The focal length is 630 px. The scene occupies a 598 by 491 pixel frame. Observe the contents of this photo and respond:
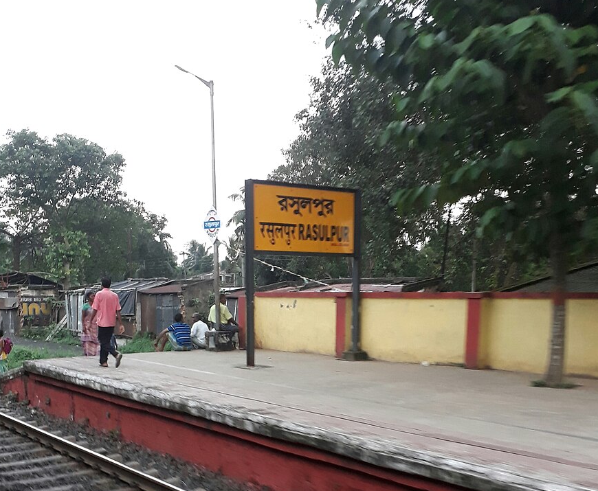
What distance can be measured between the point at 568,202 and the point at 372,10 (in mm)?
3012

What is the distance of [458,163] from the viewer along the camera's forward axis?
7778 millimetres

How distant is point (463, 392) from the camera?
7.62 meters

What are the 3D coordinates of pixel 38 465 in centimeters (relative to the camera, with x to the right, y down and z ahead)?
(-301, 254, 727)

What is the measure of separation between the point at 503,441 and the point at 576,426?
1025 millimetres

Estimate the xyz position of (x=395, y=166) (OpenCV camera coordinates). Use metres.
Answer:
(2.18, -1.79, 14.26)

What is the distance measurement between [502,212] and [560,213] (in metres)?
0.63

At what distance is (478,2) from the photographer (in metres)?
6.70

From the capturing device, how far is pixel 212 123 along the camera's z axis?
16.4 m

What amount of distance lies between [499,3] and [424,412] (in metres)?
4.39

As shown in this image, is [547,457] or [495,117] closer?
[547,457]

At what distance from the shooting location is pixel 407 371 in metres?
9.62

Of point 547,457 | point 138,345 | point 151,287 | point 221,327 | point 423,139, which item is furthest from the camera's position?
point 151,287

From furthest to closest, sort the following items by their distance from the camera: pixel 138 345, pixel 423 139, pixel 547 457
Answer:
pixel 138 345
pixel 423 139
pixel 547 457

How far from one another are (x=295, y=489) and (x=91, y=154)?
33948mm

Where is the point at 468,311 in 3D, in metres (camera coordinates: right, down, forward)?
(2.63, 1.02, 9.82)

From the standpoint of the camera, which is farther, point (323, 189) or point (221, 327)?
point (221, 327)

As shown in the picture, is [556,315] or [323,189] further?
[323,189]

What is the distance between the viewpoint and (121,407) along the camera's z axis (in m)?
8.31

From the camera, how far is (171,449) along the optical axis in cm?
732

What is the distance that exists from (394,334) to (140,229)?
34072 millimetres

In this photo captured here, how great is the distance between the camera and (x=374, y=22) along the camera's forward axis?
23.1 ft

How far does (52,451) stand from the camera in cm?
783
